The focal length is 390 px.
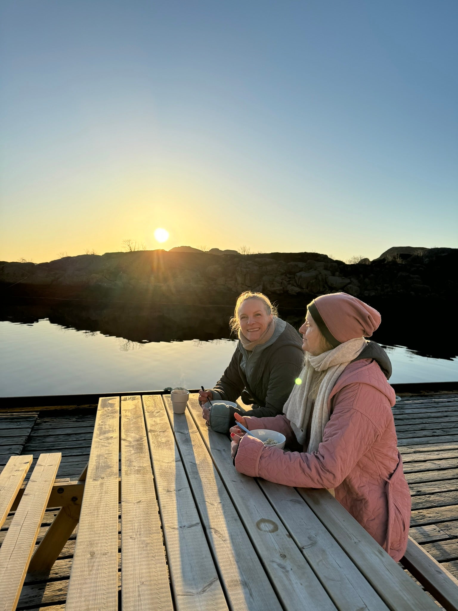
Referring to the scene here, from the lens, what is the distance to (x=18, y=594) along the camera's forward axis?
117cm

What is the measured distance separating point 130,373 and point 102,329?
8.83 metres

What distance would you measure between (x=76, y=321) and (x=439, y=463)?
22.0 m

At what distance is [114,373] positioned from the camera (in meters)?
11.8

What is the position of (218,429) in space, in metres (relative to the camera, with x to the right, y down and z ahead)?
(-0.06, 0.69, 2.18)

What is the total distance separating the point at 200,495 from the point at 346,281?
32.8 metres

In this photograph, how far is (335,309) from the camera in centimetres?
160

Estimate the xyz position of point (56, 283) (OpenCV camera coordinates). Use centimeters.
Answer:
(-1532, -195, 3491)

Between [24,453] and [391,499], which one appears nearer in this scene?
[391,499]

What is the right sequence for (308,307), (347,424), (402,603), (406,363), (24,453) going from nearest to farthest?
(402,603) → (347,424) → (308,307) → (24,453) → (406,363)

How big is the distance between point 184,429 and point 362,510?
42.3 inches

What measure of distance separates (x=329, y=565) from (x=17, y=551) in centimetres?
105

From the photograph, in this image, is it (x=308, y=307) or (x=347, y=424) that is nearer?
(x=347, y=424)

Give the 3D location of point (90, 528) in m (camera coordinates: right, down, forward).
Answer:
(-0.46, 0.75, 1.32)

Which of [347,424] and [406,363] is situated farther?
[406,363]

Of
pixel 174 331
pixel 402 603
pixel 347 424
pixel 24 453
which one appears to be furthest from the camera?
pixel 174 331

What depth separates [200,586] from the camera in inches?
42.0

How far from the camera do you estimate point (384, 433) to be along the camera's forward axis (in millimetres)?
1561

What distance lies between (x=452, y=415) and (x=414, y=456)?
5.30ft

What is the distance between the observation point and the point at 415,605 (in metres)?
1.02

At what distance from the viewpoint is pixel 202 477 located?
5.48 feet

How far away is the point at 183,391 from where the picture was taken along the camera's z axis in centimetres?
258

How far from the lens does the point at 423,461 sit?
373cm
